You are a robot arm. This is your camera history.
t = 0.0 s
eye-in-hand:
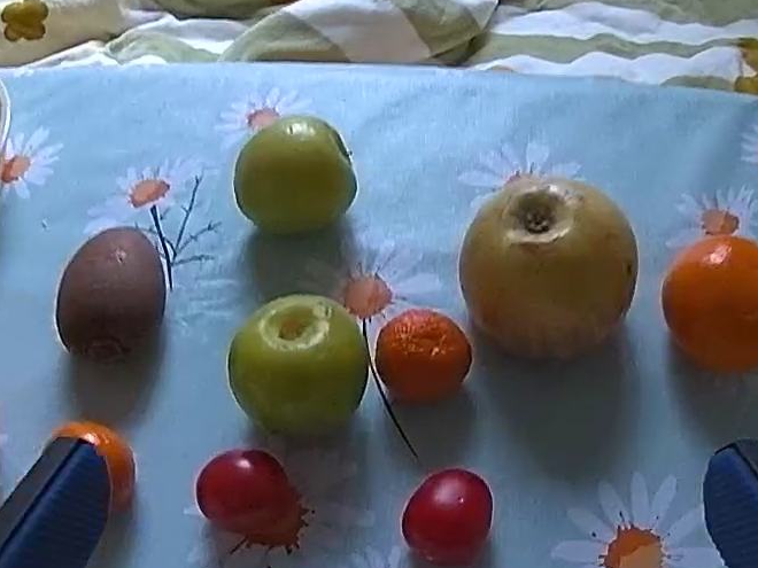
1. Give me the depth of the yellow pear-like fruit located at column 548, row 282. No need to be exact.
0.25 m
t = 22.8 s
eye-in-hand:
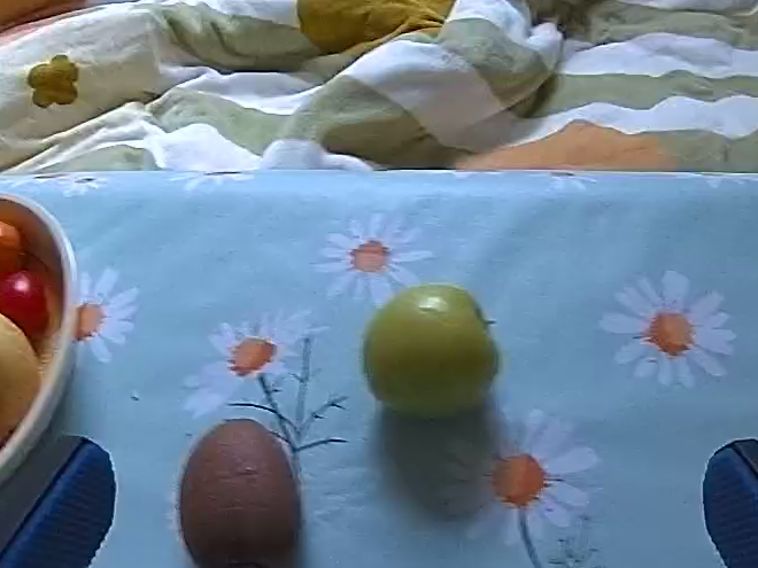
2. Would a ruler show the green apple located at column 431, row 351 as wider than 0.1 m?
no
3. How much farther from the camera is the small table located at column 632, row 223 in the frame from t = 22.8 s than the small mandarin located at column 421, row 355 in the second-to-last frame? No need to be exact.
0.09 m
